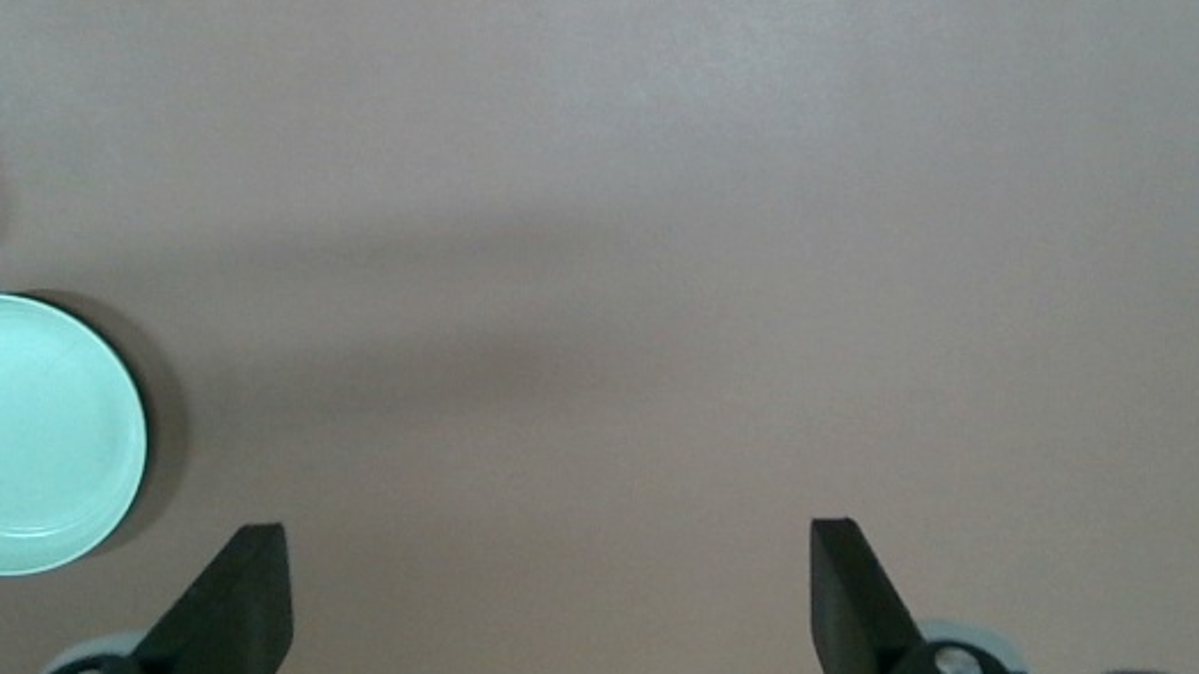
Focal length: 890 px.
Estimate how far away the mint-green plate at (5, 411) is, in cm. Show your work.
True span ≈ 19.4 cm
Edges: (9, 296), (9, 574)
Span in the image = 574 - 296 = 278 px
Depth = focal length * true span / span in the image = 890 * 19.4 / 278 = 62.1 cm
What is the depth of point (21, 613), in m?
0.635
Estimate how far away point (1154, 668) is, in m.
0.653
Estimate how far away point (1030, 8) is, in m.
0.599
